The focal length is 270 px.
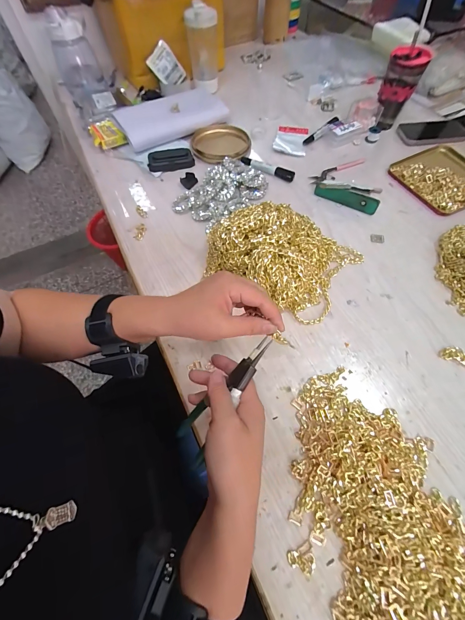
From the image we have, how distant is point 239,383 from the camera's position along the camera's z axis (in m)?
0.292

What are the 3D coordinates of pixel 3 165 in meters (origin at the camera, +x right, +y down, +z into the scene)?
(-1.433, -0.905, 1.694)

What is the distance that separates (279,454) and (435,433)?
0.218m

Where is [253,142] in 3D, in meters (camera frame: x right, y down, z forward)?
(0.053, -0.425, 0.687)

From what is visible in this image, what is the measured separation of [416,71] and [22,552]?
38.25 inches

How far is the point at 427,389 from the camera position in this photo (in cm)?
40.3

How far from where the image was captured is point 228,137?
69.9cm

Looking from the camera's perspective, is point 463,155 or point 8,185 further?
point 8,185

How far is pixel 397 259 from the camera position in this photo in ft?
1.695

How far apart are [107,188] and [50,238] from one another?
119.1cm

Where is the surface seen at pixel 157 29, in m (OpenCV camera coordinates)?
(-0.206, -0.772, 0.746)

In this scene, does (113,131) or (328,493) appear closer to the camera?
(328,493)

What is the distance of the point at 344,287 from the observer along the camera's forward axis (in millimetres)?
490

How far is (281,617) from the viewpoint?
0.293 metres

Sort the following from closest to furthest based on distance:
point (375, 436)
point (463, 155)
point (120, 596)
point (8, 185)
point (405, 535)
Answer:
point (120, 596) → point (405, 535) → point (375, 436) → point (463, 155) → point (8, 185)

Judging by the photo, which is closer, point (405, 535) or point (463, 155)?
point (405, 535)

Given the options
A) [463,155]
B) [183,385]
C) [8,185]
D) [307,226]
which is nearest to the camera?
[183,385]

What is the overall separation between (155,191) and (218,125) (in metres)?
0.269

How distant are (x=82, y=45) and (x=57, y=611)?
113.1 cm

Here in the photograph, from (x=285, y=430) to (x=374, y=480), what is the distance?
11.7 cm

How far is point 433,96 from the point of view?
1.043 meters

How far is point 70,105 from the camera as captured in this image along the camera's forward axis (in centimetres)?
77.6

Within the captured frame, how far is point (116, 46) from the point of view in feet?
2.615
